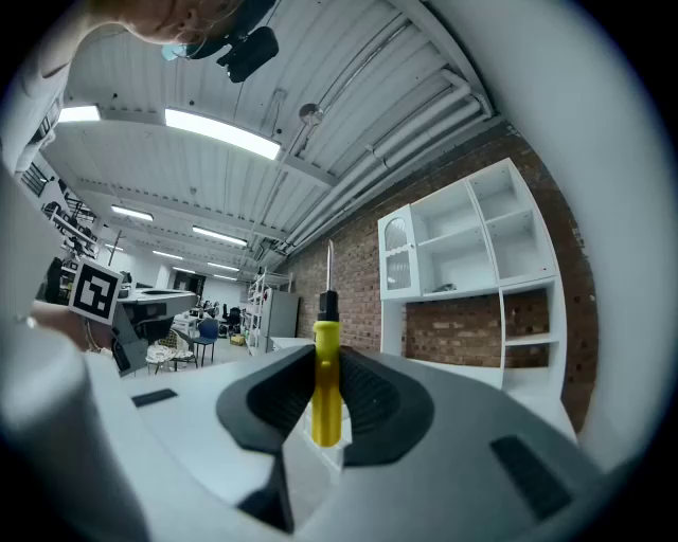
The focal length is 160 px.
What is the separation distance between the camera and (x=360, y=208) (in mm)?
2064

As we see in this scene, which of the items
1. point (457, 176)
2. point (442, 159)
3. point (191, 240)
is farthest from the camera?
point (191, 240)

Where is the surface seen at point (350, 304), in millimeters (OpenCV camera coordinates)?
(189, 402, 1833)

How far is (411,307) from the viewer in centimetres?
121.1

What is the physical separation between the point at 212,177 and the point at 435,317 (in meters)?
3.21

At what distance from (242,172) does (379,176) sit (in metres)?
1.84

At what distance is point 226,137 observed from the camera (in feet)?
3.49

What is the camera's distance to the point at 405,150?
3.893ft

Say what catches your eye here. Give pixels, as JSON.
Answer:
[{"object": "screwdriver", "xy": [324, 364]}]

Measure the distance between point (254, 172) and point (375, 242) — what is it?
6.153 feet

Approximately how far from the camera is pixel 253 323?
10.920 ft

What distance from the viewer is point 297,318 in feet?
9.46

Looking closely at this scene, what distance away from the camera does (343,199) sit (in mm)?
1910

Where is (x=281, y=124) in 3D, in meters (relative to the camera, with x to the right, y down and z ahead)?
(-0.553, -1.538, 1.298)

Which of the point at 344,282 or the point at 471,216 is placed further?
the point at 344,282

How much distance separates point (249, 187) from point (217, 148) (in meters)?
0.77

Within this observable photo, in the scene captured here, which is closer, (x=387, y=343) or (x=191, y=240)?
(x=387, y=343)

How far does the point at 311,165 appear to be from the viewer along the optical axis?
1813mm
